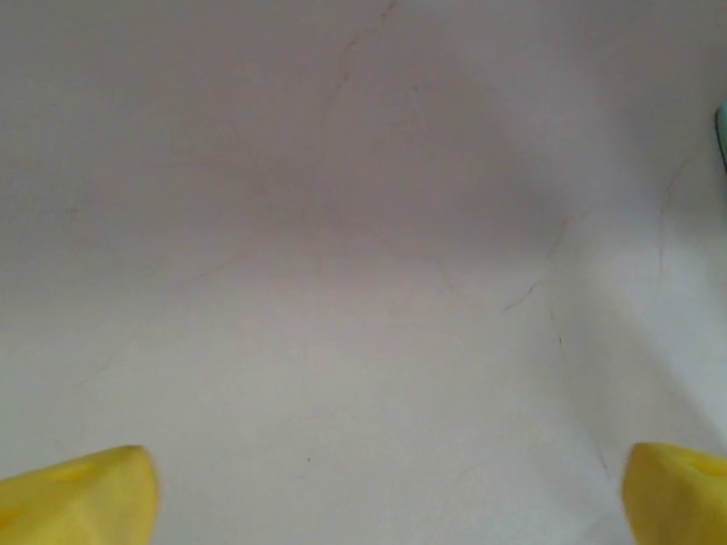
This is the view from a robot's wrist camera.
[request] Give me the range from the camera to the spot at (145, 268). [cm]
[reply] Approx. 19.7cm.
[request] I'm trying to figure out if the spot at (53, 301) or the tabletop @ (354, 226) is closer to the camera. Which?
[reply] The spot at (53, 301).
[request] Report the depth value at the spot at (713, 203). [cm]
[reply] Approx. 43.9cm.
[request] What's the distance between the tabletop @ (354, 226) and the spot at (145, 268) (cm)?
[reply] Approx. 9.5cm.
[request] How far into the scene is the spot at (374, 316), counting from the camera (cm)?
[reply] Approx. 24.2cm.
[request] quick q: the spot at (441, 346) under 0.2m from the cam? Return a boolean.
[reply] False
